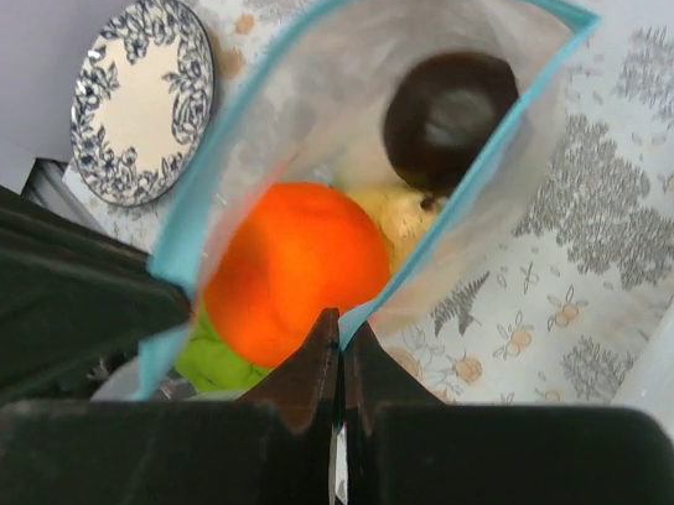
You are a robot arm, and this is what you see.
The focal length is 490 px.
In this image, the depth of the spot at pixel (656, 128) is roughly 12 in.
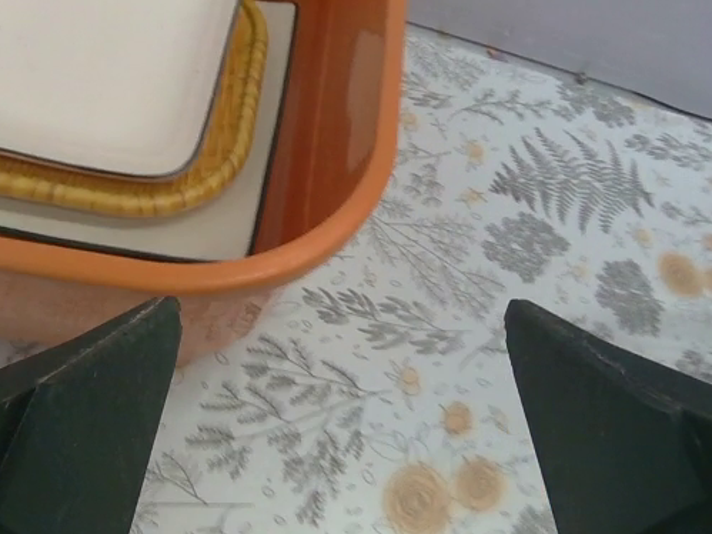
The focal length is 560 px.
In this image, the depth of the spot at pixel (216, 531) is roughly 11 in.
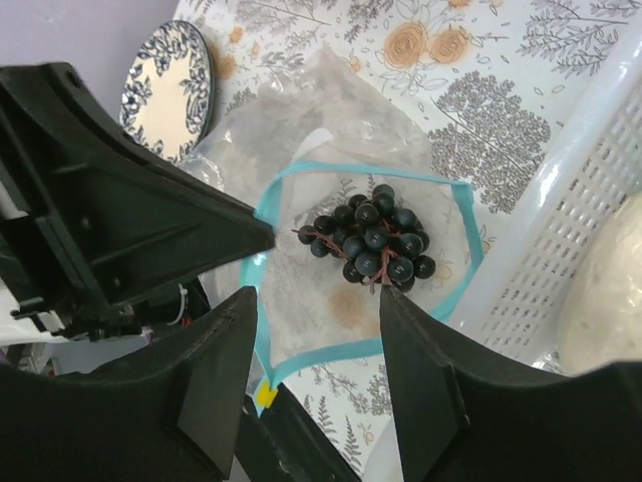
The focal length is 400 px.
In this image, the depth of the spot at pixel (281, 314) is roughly 16 in.
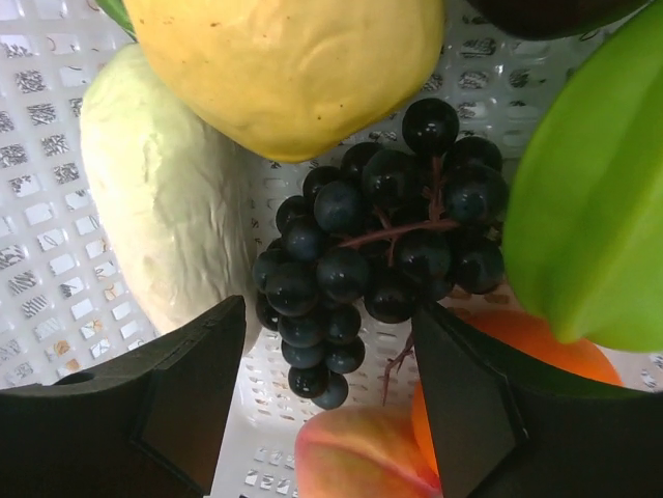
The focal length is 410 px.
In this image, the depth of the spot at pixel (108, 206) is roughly 5 in.
